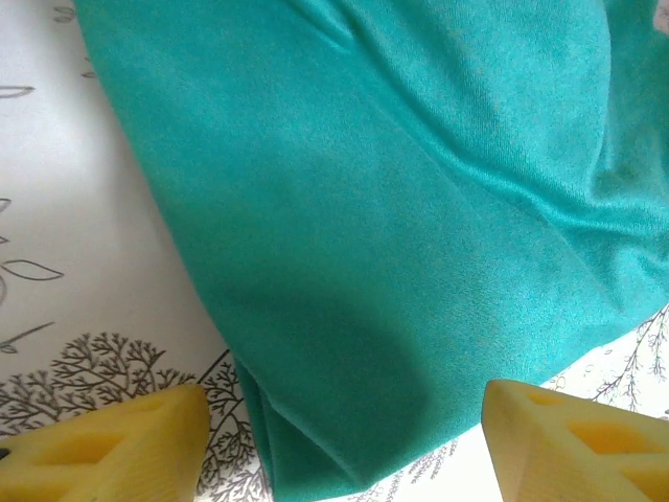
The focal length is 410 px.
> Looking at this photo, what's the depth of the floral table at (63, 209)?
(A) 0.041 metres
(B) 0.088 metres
B
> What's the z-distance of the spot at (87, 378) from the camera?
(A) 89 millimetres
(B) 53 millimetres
A
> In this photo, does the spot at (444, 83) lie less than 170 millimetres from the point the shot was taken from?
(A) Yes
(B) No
A
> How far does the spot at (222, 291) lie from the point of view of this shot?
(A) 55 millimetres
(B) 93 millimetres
B
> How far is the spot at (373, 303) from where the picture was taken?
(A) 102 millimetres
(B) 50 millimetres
A
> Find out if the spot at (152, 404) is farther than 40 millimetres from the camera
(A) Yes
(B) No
A
